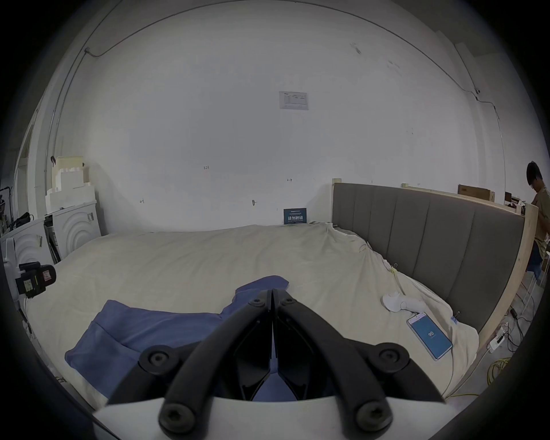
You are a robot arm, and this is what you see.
- At which pixel can you see the grey headboard, and how far away, in millimetres? Write 'N/A' for anything that's not in the picture.
= (417,239), 392 millimetres
